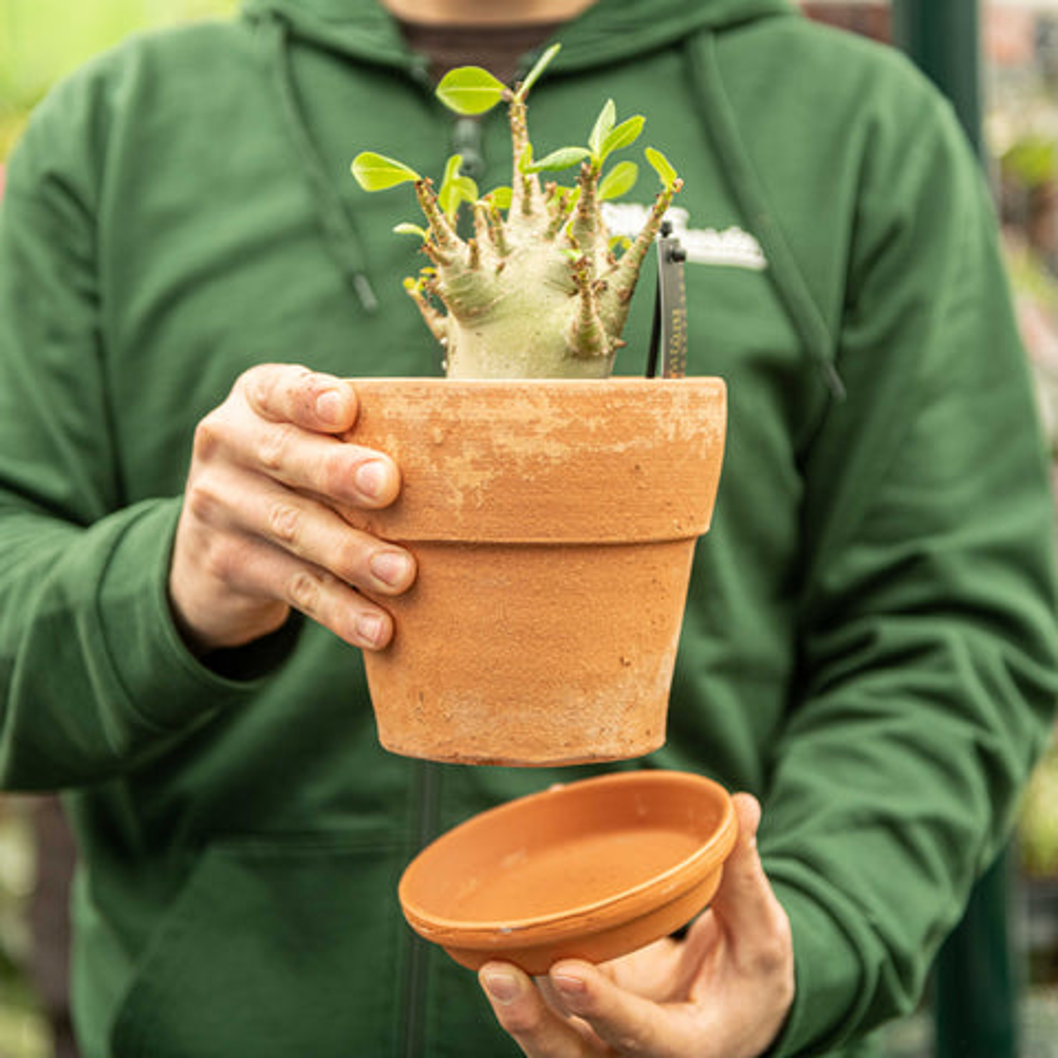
1. distance camera the hoodie drawstring near 759,208
79.8 cm
2. Kindly provide the distance between the plant caudex near 525,243 and the terracotta saucer near 571,869.
21.7 cm
3. please estimate depth for the plant caudex near 525,243
60.9 cm
4. How long would a straight line from the hoodie drawstring near 759,208 to the terracotta pot near 536,560 be?
26.9 cm
5. Given the spot at pixel 810,792 and the terracotta pot near 536,560, return the one closer to the camera.
the terracotta pot near 536,560
6. Between the spot at pixel 91,446 and the spot at pixel 270,23, what's the distance?
20.7 cm
7. Quick one: the spot at pixel 91,446 or the terracotta saucer near 571,869, which is farther out from the camera?
the spot at pixel 91,446
